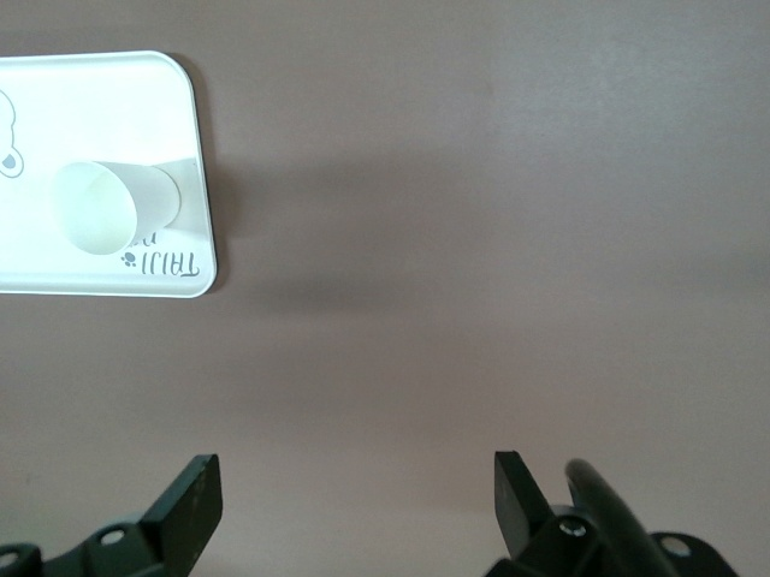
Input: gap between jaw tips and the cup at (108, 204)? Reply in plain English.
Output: About 0.377 metres straight-line.
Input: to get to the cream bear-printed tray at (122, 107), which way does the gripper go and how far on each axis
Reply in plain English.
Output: Estimate: 0.224 metres left, 0.193 metres up and 0.275 metres forward.
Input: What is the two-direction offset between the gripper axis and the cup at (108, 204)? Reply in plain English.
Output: The alignment correction needed for the cup at (108, 204) in the tool frame is 0.239 metres left and 0.107 metres up.
